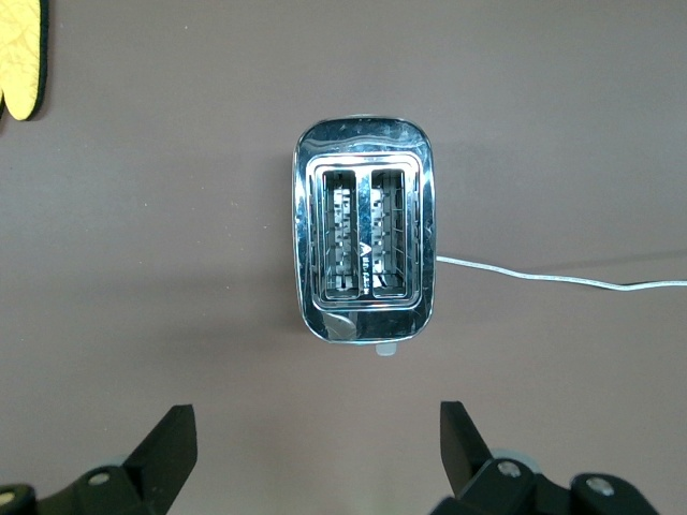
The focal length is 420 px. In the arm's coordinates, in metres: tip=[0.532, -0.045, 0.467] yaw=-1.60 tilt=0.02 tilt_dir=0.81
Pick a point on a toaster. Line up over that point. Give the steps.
Toaster: at (366, 245)
Spot straight below the gripper: (337, 284)
Error right in the picture ~ 0.033 m
Error up in the picture ~ 0.044 m
Picture right, in the arm's axes = (cos(yaw), sin(yaw)) = (cos(-1.60), sin(-1.60)) = (-0.029, -1.000)
Picture up, in the arm's axes = (-sin(yaw), cos(yaw)) = (1.000, -0.029)
Move = error right * picture right + error up * picture up = 0.033 * (-0.029, -1.000) + 0.044 * (1.000, -0.029) = (0.043, -0.034) m
Target = tip + move = (0.532, -0.045) + (0.043, -0.034) = (0.575, -0.079) m
Distance to move = sqrt(0.043**2 + (-0.034)**2) = 0.055 m
Lined up before the move (within 0.02 m)? 0.055 >= 0.02, so no
